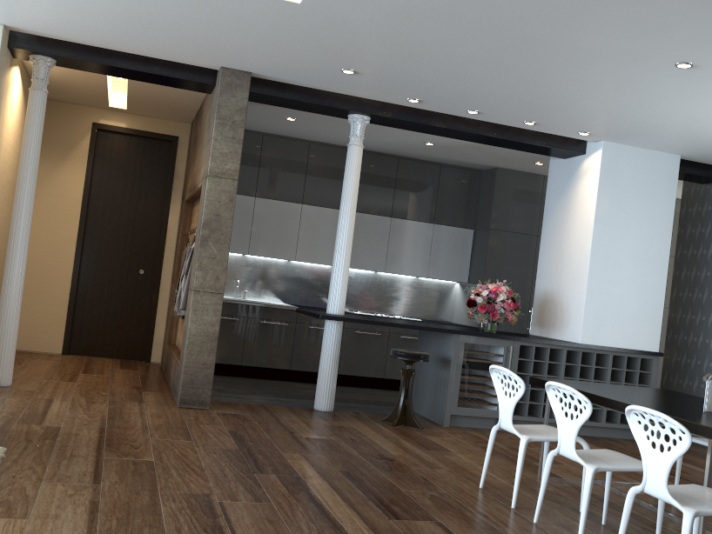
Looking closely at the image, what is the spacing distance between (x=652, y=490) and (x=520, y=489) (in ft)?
5.71

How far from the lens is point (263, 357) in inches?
360

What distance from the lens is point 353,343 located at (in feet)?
31.1

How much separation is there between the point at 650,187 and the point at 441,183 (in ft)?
9.61

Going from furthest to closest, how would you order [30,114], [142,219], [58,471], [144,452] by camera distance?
1. [142,219]
2. [30,114]
3. [144,452]
4. [58,471]

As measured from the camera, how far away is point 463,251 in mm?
10345

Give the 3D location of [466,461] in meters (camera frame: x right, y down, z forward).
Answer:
(0.84, 1.49, 5.93)

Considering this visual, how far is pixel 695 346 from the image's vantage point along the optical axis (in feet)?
29.0

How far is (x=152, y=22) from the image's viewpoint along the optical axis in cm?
570

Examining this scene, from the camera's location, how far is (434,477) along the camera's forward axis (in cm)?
528

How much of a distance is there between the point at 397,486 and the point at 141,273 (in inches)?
219

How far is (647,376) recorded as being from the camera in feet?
26.8

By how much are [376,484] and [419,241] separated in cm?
561

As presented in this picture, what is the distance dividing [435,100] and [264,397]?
11.1 feet

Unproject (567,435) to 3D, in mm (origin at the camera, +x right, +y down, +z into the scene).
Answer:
(1157, 924, 4274)

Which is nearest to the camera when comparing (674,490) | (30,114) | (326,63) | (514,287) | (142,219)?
(674,490)

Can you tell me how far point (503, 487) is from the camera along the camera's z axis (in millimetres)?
5234

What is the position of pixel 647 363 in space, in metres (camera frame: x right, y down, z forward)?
(3.05, 1.02, 8.20)

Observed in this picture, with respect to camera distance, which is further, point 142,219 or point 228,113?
point 142,219

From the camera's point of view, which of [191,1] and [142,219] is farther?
[142,219]

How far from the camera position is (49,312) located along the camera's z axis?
9039 millimetres

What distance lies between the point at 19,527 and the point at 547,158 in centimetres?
730

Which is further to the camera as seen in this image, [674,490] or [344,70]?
[344,70]
